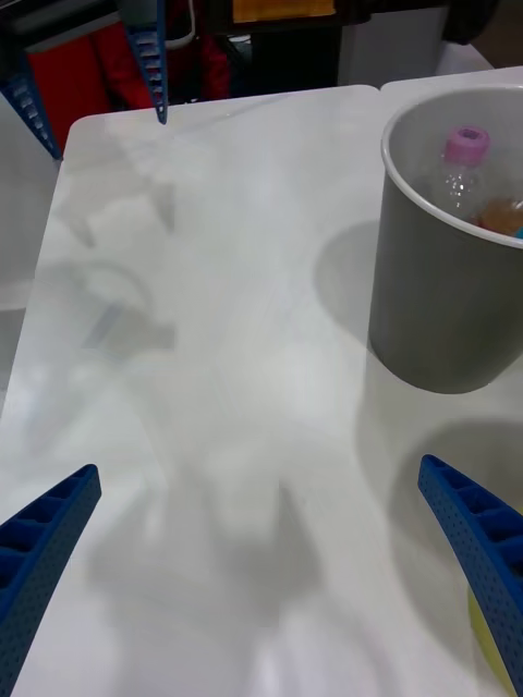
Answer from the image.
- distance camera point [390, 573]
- 37 centimeters
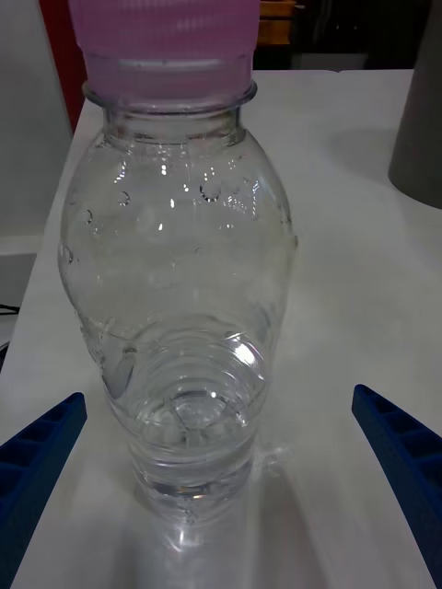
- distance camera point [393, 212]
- 42 centimeters
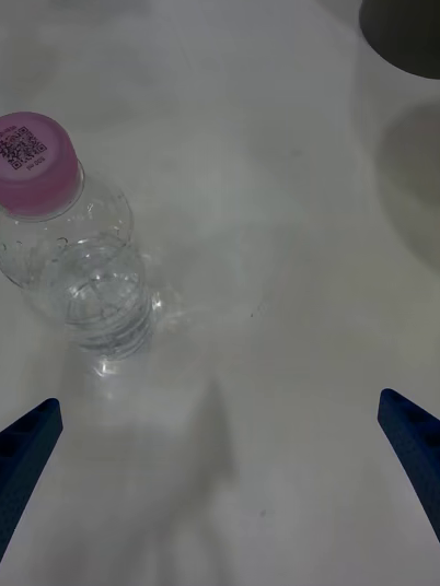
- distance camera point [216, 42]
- 45 centimeters
